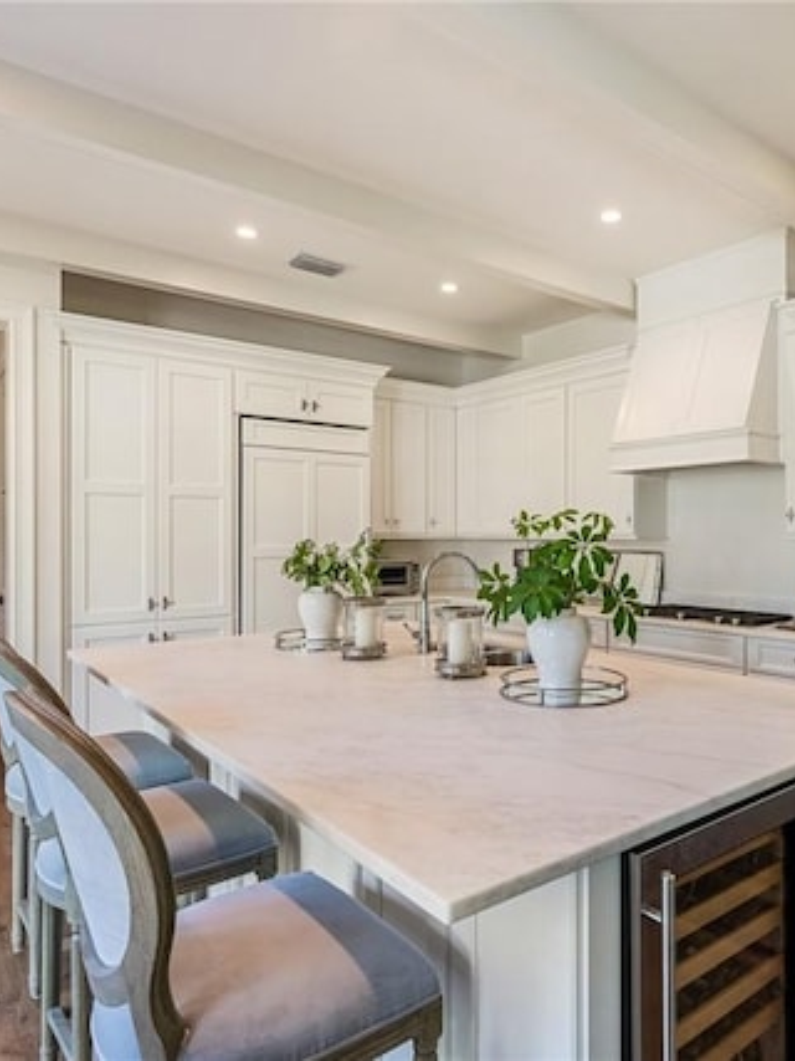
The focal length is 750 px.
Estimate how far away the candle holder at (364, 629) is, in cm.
252.9
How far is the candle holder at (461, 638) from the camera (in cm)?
220.7
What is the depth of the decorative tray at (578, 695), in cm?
190.2
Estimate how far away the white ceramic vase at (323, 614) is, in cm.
266.6
